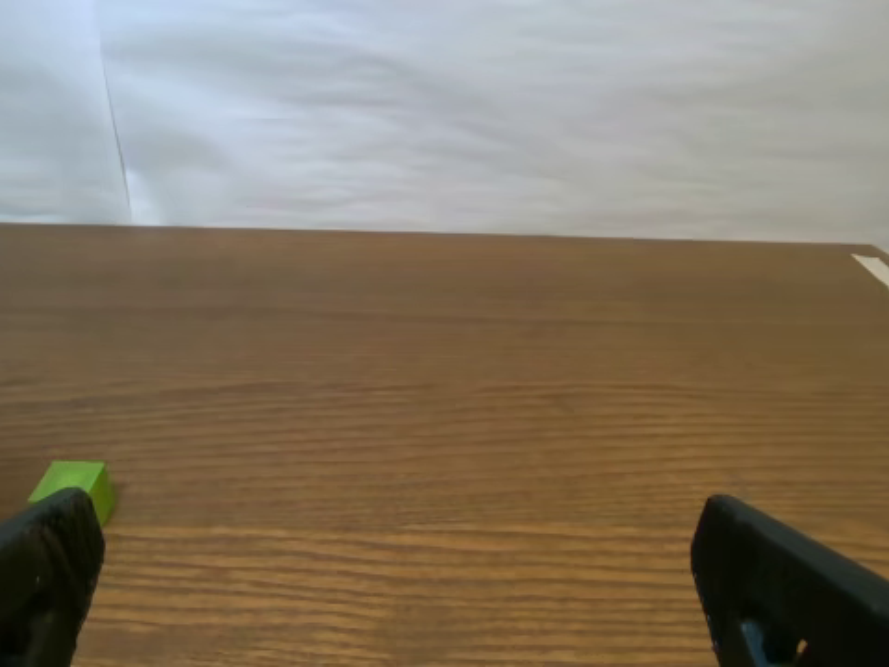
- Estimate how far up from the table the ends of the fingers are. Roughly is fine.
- Around 17cm
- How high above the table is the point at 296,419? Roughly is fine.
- Around 0cm
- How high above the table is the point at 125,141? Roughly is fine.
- Around 9cm
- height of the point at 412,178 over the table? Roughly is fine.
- Around 6cm
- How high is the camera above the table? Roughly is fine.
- Around 25cm
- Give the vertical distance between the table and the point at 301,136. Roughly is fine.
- Around 10cm
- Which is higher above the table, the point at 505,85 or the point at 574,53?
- The point at 574,53
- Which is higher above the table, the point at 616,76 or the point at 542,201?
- The point at 616,76
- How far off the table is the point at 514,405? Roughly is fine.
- Around 0cm
